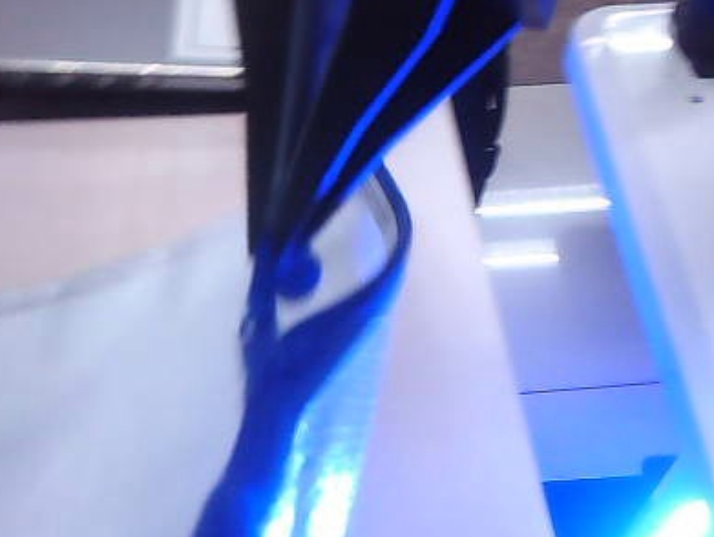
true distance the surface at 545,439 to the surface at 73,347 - 33.6 inches
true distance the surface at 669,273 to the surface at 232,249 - 8.4 inches
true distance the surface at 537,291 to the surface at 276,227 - 43.9 inches
